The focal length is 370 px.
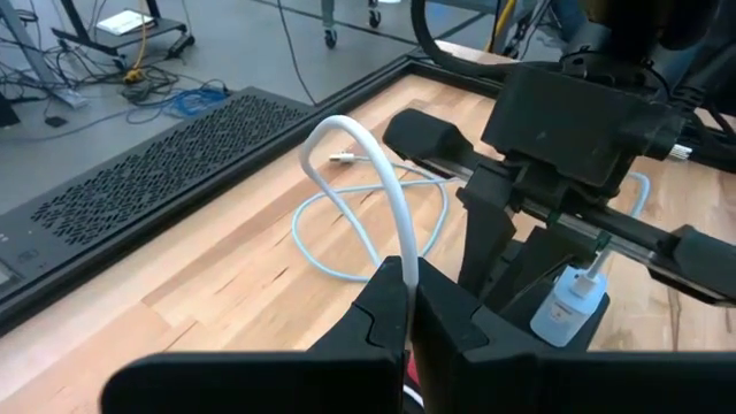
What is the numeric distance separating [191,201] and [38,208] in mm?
397

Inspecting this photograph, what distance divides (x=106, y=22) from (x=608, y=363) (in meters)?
3.133

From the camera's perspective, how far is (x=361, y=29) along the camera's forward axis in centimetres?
288.4

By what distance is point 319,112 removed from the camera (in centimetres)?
52.1

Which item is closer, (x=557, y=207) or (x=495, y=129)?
(x=495, y=129)

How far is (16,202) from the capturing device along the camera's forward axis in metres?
1.425

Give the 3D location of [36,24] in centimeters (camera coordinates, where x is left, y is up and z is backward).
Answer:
(188.6, 104.6, -208.1)

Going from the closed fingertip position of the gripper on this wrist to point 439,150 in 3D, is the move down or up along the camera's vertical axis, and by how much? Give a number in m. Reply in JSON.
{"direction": "up", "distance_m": 0.052}

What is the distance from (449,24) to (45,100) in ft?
8.825

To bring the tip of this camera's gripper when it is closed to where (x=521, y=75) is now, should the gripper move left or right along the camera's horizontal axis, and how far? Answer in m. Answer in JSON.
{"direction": "right", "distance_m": 0.047}

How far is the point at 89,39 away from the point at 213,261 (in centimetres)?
263.8

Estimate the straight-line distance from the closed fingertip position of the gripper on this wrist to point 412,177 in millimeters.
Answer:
338

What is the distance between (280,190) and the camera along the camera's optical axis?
16.45 inches

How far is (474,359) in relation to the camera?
5.5 centimetres

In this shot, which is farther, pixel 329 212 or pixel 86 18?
pixel 86 18

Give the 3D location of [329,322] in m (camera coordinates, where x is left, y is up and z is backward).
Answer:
(0.033, -0.090, -0.300)

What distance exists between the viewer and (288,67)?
237.3cm

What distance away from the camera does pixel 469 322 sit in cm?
6.6

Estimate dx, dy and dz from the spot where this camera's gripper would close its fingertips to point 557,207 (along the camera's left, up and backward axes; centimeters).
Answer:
(-7.9, 2.0, -6.7)

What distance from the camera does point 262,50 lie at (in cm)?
256.1

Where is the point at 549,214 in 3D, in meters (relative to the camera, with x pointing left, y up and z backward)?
(-0.088, -0.002, -0.183)

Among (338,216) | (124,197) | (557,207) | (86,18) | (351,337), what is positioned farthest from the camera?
(86,18)

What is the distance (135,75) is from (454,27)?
225.1cm

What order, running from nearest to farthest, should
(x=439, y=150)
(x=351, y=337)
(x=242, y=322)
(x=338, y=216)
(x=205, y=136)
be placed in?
1. (x=351, y=337)
2. (x=439, y=150)
3. (x=242, y=322)
4. (x=338, y=216)
5. (x=205, y=136)

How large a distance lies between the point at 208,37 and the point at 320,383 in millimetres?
3182

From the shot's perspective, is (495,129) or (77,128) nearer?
(495,129)

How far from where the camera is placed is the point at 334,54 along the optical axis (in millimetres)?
2538
